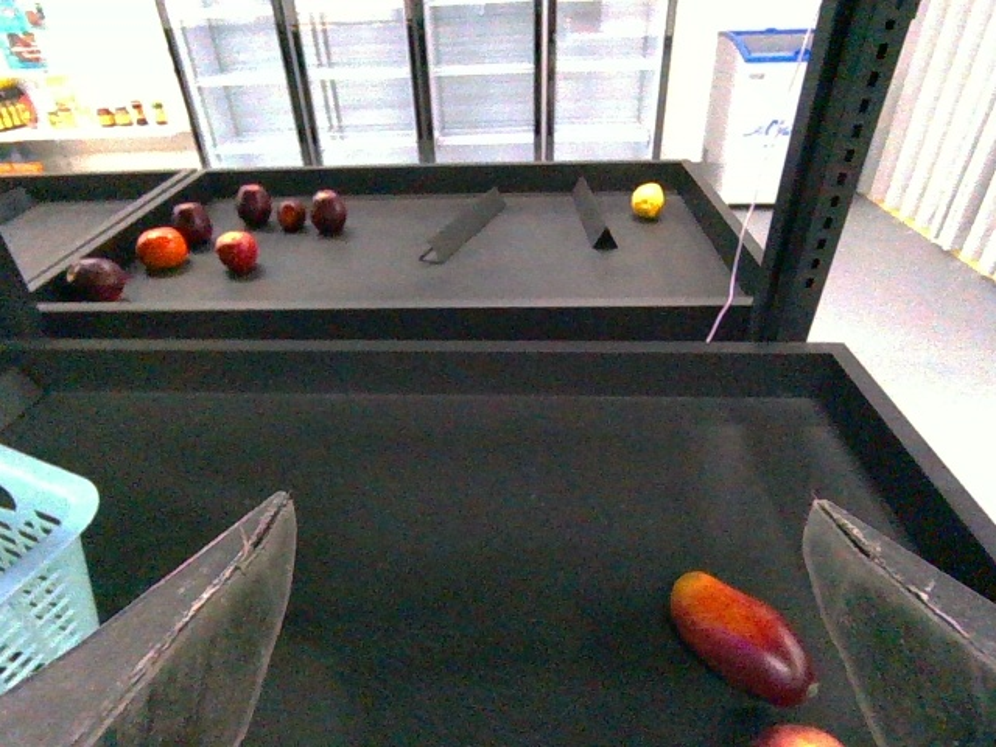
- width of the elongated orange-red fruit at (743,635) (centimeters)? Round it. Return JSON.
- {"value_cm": 7}
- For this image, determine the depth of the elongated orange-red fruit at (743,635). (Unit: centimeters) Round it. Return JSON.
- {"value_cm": 47}
